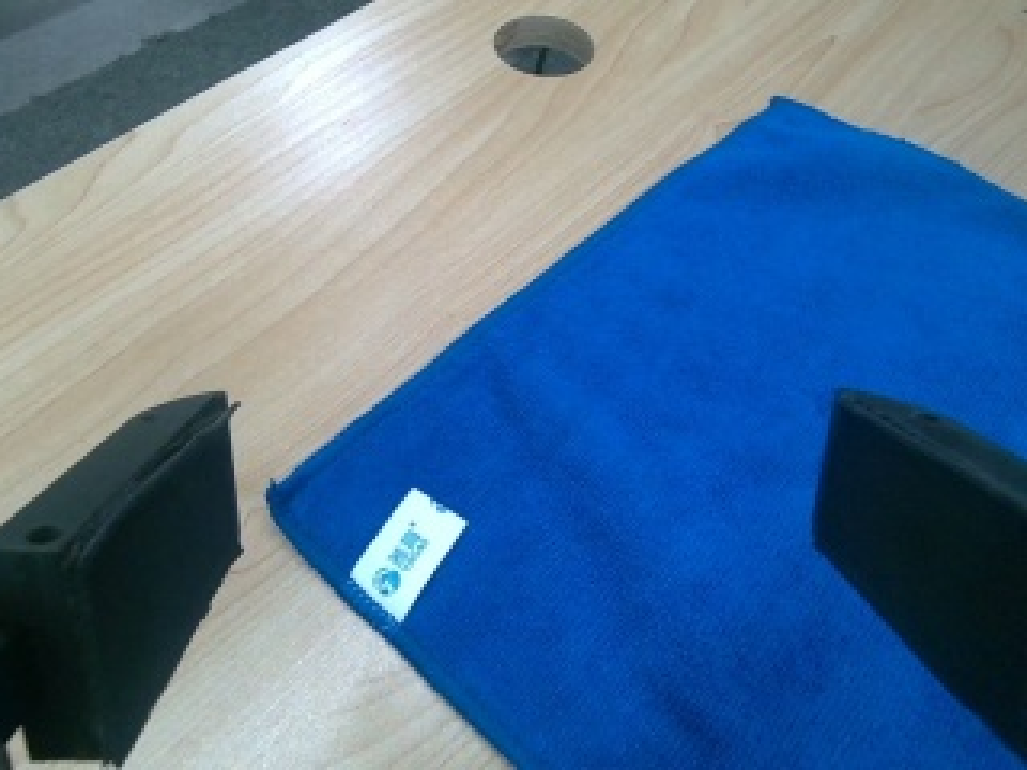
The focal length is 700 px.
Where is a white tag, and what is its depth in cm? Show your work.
Position in the image: (422, 527)
Edges: (374, 599), (441, 505)
Size in pixels = sqrt((441 - 374)**2 + (599 - 505)**2) = 115 px
True size ~ 3.4 cm
Distance from the camera = focal length * true size / size in pixels = 700 * 3.4 / 115 = 20.7 cm
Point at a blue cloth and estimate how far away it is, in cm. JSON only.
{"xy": [637, 630], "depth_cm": 19.7}
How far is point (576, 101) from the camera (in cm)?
31.9
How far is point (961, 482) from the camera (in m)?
0.07
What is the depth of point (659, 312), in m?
0.26
